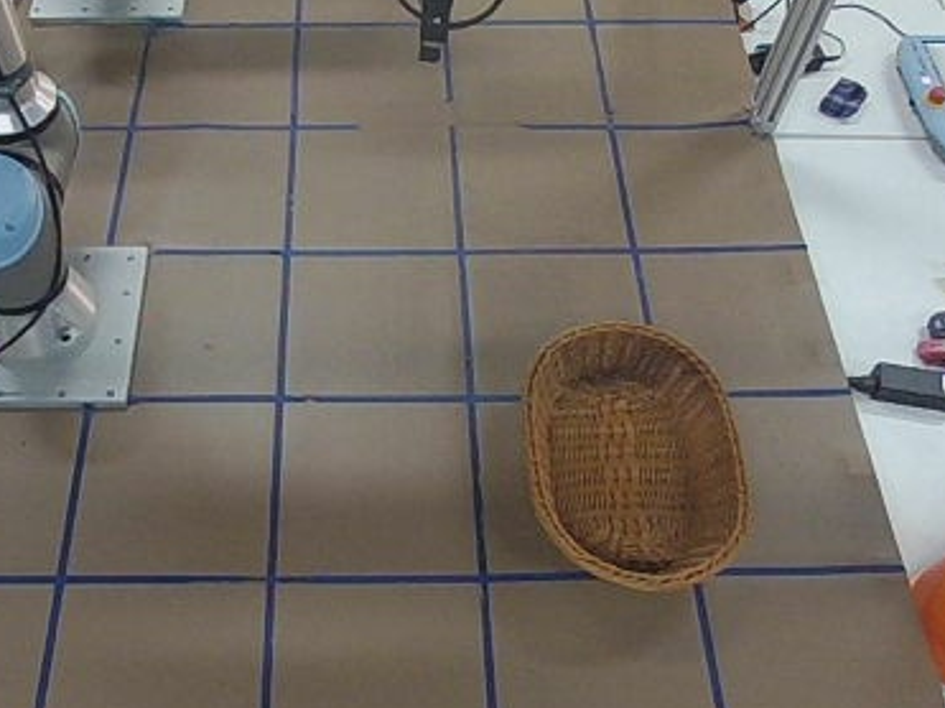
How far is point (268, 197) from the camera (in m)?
1.352
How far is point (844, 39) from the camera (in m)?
1.631
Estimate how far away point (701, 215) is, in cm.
133.2
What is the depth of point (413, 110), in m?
1.444
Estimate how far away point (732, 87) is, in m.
1.457
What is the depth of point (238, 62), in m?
1.502
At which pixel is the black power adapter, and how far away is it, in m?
(890, 378), 1.262 m
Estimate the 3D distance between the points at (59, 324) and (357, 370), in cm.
37.6
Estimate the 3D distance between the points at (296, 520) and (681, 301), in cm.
59.8
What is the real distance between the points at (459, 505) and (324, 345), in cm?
28.8
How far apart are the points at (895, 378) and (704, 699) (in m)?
0.573
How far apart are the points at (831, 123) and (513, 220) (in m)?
0.614
